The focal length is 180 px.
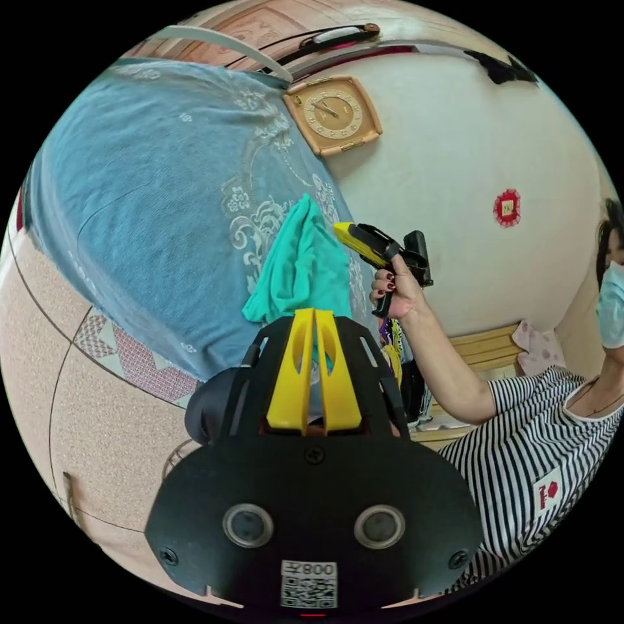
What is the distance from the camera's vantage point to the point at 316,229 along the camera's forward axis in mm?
689

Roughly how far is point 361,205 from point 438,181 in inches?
32.58

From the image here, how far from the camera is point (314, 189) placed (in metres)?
0.925

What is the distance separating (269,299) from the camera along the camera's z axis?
1.235 feet

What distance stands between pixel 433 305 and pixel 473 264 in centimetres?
89.0

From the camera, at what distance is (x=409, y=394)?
2.043 m

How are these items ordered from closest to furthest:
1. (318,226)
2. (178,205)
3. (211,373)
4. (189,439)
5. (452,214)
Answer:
1. (178,205)
2. (211,373)
3. (318,226)
4. (189,439)
5. (452,214)

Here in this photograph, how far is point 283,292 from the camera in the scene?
410 millimetres

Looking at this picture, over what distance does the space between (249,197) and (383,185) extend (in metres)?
1.570

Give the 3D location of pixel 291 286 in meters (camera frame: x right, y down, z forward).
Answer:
(-0.059, -0.078, 0.448)

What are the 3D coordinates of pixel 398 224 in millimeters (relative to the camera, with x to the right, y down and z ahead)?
(892, -1000, 1687)

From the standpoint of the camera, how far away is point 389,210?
1591 millimetres

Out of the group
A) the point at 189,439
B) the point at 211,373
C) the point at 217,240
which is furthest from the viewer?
the point at 189,439

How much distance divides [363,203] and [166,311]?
1.902m

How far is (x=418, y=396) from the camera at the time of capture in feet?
6.667

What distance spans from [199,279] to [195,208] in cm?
15.0

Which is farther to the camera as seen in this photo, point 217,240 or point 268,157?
point 268,157

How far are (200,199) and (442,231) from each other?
2.235m

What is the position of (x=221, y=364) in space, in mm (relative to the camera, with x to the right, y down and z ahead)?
(-226, 112, 402)

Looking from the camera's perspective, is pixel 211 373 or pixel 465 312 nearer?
pixel 211 373

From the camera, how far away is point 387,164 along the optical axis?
1.219m

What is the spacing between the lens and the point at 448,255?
71.40 inches

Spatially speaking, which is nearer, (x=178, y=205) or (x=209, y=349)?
(x=178, y=205)
